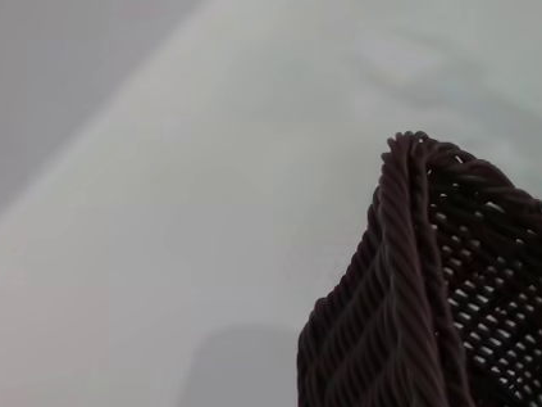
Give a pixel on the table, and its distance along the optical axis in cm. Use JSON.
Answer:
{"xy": [185, 198], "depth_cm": 58.4}

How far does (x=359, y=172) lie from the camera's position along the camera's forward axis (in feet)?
2.01

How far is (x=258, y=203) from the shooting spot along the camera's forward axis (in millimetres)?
583

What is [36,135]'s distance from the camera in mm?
563

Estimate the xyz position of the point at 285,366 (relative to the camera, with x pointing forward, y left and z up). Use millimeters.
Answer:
(481, -9, -100)

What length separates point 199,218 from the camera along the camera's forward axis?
570 mm

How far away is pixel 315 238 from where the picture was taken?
22.11 inches

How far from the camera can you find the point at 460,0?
79.6 cm

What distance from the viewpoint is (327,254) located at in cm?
54.9

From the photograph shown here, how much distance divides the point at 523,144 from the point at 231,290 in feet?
0.94

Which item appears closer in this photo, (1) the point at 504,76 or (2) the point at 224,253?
(2) the point at 224,253

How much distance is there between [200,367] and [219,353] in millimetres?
16

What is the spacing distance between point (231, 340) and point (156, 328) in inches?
1.91

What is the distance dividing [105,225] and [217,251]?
0.275 ft

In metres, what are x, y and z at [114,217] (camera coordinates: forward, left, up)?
(0.567, 0.114, -0.010)

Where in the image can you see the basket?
(427, 313)

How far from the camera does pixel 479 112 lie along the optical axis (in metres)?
0.68

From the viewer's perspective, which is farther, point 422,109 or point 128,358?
point 422,109
